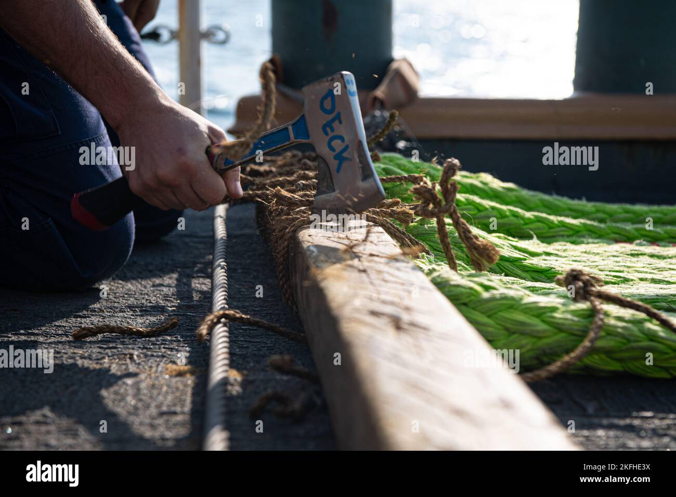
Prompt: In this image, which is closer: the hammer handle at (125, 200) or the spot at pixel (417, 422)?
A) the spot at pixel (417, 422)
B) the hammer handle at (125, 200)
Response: A) the spot at pixel (417, 422)

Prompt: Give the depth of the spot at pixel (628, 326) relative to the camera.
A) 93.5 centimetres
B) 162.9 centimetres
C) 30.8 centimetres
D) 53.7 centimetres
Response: A) 93.5 centimetres

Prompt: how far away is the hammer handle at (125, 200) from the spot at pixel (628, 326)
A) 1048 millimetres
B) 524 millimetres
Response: B) 524 millimetres

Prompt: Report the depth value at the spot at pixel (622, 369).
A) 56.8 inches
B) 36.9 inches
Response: B) 36.9 inches

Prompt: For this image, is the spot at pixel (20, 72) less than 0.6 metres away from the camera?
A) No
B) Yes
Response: A) No

